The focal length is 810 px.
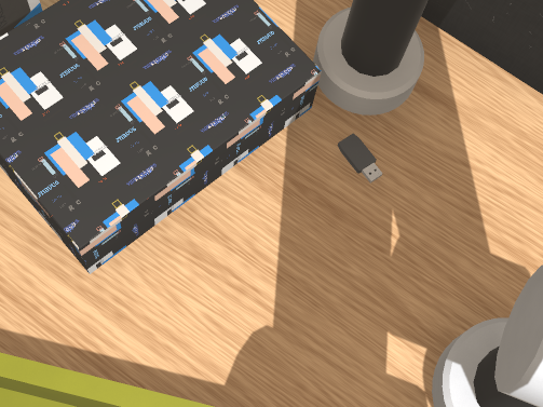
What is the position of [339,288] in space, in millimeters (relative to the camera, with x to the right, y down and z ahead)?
(52, 65, 613)

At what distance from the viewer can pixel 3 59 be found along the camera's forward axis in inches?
23.24

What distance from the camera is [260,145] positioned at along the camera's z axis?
2.124 feet

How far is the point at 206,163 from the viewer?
0.591 metres

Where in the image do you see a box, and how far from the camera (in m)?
[132, 94], 0.589 m

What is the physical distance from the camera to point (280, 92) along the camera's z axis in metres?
0.600

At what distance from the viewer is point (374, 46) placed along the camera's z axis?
60.5 centimetres

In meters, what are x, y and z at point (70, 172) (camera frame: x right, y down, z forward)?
(-0.138, -0.021, 0.564)

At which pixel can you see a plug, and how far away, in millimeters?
(360, 157), 646 millimeters

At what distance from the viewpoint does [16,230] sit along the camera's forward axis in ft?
1.996

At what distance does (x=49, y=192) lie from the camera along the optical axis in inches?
21.92

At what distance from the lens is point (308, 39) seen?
0.690 m
